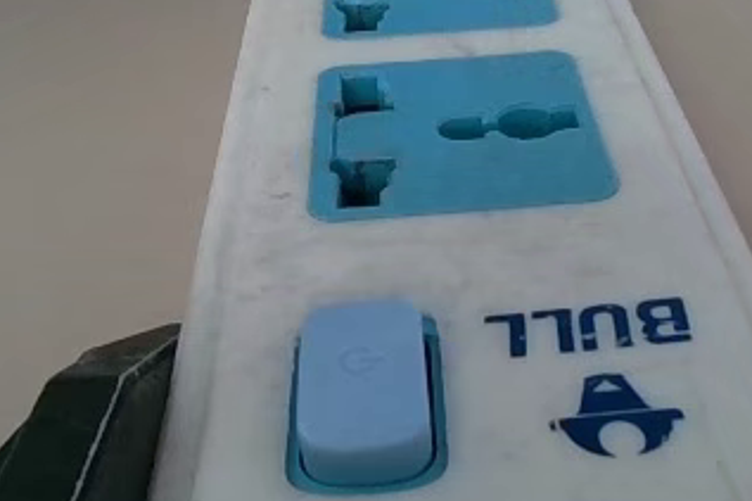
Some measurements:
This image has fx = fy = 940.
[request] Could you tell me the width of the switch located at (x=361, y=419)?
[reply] 1.0 cm
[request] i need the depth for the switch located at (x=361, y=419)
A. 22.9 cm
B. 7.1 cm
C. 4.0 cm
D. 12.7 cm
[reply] B. 7.1 cm
